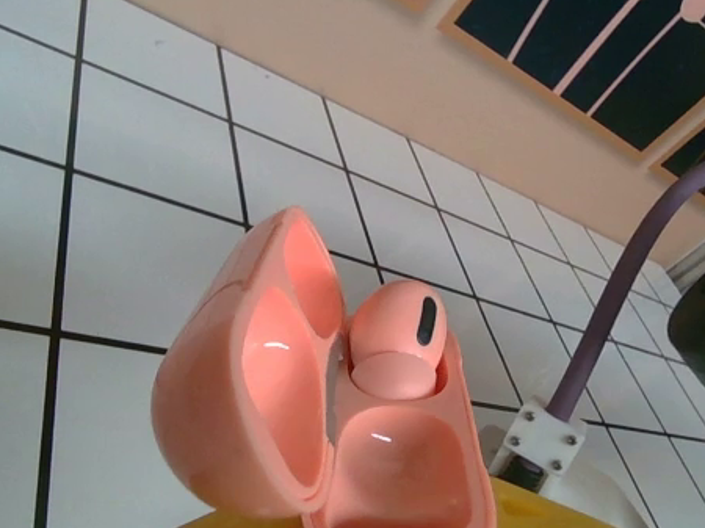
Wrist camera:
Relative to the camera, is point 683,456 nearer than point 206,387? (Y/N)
N
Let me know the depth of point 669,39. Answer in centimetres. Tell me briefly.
Point 669,39 has a depth from the camera of 58.9 centimetres.
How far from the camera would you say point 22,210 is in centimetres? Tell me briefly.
From the viewpoint of this photo, point 22,210 is 28.0 centimetres away.
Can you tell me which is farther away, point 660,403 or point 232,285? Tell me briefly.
Comparing point 232,285 and point 660,403, the more distant object is point 660,403.
